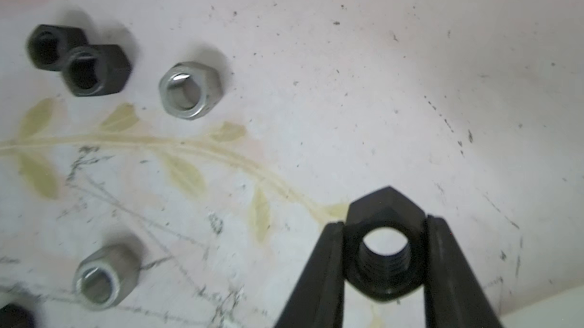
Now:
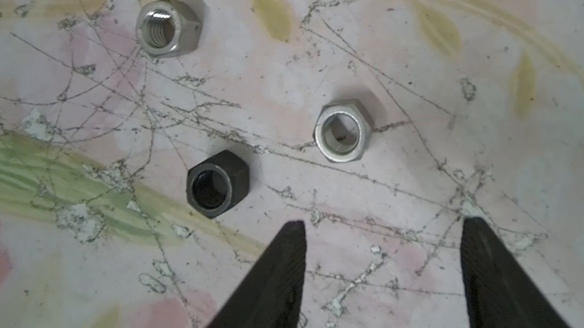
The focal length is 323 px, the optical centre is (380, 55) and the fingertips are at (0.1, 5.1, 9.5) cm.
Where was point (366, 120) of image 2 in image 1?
[131, 261]
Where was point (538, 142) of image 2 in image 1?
[278, 262]
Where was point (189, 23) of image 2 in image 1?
out of view
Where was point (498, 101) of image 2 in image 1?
[242, 231]
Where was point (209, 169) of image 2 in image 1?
out of view
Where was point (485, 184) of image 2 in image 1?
[239, 302]
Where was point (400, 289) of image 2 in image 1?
out of view
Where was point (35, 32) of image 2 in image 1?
out of view
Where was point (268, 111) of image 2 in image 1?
[46, 263]
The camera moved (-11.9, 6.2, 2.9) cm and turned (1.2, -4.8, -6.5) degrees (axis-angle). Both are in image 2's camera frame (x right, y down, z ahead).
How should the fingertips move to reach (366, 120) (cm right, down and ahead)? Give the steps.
Same point in image 1: (131, 261)
Lens distortion: small
Corrected for the turn = (131, 261) rotated by (-1.2, 4.8, 6.5) degrees = (148, 231)
Shift in x = 148 - 366 = -218 px
Pixels from centre = 148 - 380 = -232 px
Depth = (focal length × move right - pixels from centre × move ahead) / shift = (323 × (-11.9) - (-232) × 2.9) / (-218) = (-3843.7 - (-672.8)) / (-218) = -3170.9 / (-218) = 14.5 cm
Right of the camera ≈ -0.6 cm
Down from the camera ≈ 2.7 cm
Offset = (right, down, depth) - fingertips = (-0.6, 2.7, 14.5) - (0.1, 5.1, 9.5) = (-0.7, -2.4, 5.0) cm
Between the fingers? no
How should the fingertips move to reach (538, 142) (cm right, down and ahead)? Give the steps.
Same point in image 1: (278, 262)
Lens distortion: small
Corrected for the turn = (278, 262) rotated by (-1.2, 4.8, 6.5) degrees = (283, 255)
Shift in x = 283 - 538 = -255 px
Pixels from centre = 283 - 380 = -97 px
Depth = (focal length × move right - pixels from centre × move ahead) / shift = (323 × (-11.9) - (-97) × 2.9) / (-255) = (-3843.7 - (-281.3)) / (-255) = -3562.4 / (-255) = 14.0 cm
Right of the camera ≈ 6.9 cm
Down from the camera ≈ 3.5 cm
Offset = (right, down, depth) - fingertips = (6.9, 3.5, 14.0) - (0.1, 5.1, 9.5) = (6.8, -1.6, 4.5) cm
Between the fingers? no
